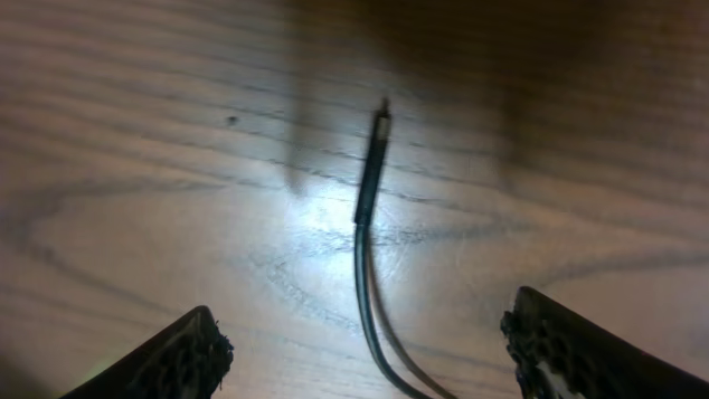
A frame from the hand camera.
I'm wondering how far the surface at column 257, row 349 is from the surface at column 302, row 84. Report lengths in centimeters. Leave out the unit.
12.9

What's the camera's distance to the surface at column 257, row 349? Report lengths in centimeters. Leave out the unit.
17.7

Is the surface at column 268, row 31 further away from the camera than the surface at column 617, row 226? Answer yes or no.
No

What's the range from the camera to the surface at column 302, row 84? Report lengths in centimeters. Leave out the unit.
12.0

What's the camera depth reading for the surface at column 567, row 140? Report lengths in centimeters. Leave out the unit.
12.2

